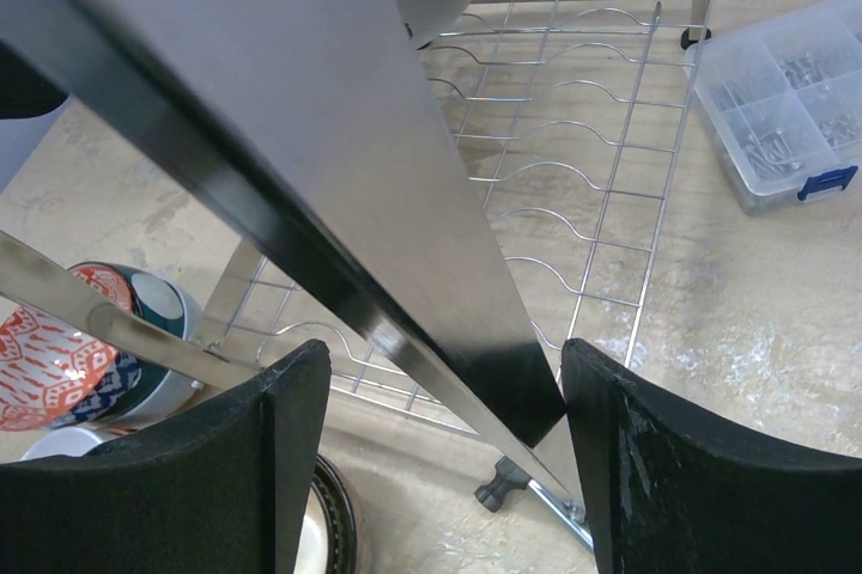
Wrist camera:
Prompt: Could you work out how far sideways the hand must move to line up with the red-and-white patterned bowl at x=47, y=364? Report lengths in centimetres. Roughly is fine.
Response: Left: 29 cm

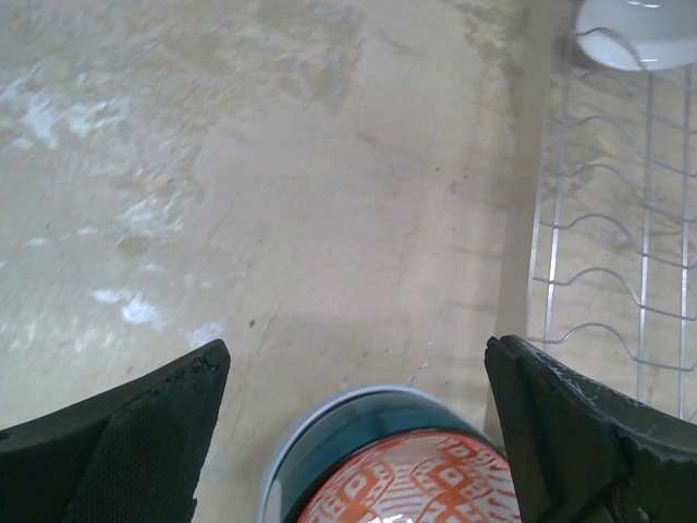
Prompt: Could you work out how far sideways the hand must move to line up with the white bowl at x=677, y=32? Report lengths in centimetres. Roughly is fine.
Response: Right: 22 cm

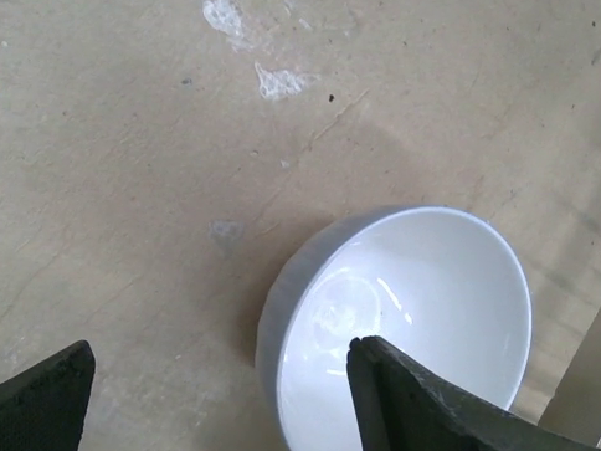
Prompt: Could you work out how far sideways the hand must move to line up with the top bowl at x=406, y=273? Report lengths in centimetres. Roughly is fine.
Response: Right: 8 cm

